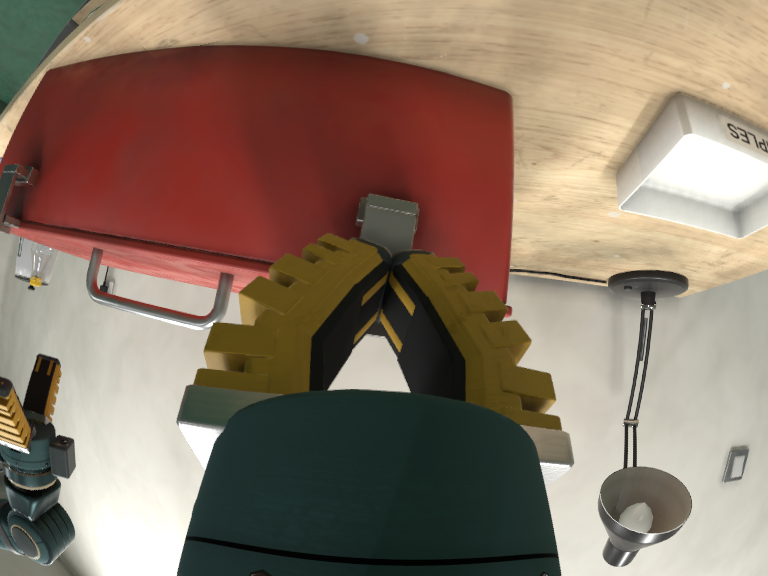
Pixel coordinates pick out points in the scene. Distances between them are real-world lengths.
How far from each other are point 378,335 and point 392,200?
5.7 cm

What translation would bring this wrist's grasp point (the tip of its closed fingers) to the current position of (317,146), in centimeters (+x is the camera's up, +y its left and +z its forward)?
(7.6, 3.4, 4.4)

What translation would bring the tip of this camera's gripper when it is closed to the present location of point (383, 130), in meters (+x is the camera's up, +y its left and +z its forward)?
(0.087, 0.000, 0.050)

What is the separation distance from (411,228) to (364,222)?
2.0cm

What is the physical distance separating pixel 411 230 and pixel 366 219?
19 millimetres

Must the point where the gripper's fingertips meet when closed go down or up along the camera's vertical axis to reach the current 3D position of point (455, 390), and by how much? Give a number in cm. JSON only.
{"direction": "down", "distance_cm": 2.0}

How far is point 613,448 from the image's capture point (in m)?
0.55

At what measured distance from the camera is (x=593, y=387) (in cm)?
59.0

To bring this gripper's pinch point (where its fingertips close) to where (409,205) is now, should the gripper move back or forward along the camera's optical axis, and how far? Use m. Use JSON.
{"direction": "forward", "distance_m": 0.023}

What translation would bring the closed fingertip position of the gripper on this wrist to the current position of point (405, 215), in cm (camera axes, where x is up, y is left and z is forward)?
(3.4, -0.9, 2.2)

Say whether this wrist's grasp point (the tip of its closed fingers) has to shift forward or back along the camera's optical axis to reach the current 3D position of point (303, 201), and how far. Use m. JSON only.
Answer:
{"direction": "forward", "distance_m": 0.039}

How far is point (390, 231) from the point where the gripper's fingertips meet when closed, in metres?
0.03

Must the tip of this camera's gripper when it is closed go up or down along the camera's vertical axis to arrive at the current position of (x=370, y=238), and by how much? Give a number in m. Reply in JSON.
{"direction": "up", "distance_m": 0.023}

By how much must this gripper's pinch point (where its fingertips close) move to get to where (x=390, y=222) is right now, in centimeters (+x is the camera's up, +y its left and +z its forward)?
(3.0, -0.3, 2.1)

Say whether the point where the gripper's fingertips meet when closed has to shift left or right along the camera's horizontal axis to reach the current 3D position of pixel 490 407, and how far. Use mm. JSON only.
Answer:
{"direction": "right", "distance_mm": 23}

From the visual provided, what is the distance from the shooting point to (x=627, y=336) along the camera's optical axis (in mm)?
590

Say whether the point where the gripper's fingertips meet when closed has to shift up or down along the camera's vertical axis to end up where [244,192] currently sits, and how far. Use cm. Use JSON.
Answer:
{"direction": "up", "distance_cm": 5.1}

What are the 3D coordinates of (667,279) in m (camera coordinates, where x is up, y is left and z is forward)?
(0.014, -0.475, 0.428)

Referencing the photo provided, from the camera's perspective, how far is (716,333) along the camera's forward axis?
0.53m

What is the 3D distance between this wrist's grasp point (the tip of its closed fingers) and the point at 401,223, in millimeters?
38
